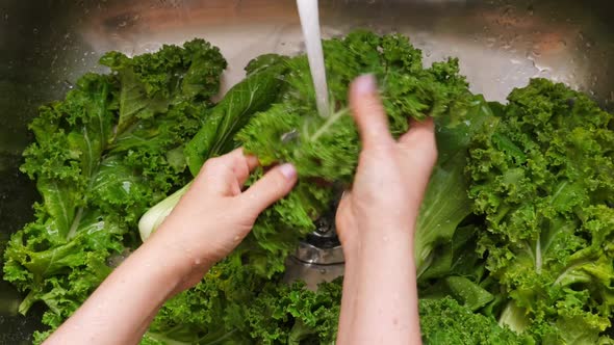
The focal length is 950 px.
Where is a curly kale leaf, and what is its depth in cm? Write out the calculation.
Location: (106, 168)
Endpoints: (21, 312), (196, 40)
Apparent span = sqrt((196 - 21)**2 + (312 - 40)**2) = 323 px
Physical span ~ 31.0 cm
Depth = focal length * physical span / apparent span = 950 * 31.0 / 323 = 91.2 cm
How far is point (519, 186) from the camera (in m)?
0.819
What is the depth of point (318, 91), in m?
0.749
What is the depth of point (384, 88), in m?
0.752
